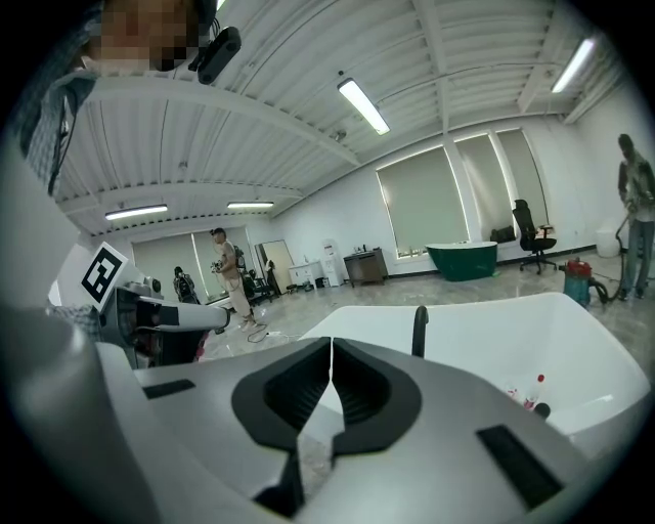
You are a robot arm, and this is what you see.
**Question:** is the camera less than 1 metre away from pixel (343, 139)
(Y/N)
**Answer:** N

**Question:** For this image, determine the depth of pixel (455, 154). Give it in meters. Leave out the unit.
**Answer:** 2.36

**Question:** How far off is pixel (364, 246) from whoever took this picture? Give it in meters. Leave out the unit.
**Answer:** 4.06

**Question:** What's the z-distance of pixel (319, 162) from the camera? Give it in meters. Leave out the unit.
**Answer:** 3.30

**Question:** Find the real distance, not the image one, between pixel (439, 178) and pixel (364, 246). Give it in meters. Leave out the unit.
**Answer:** 2.46

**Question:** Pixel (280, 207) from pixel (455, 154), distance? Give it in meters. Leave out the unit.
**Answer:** 5.45

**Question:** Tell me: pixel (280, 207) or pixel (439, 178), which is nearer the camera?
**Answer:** pixel (439, 178)

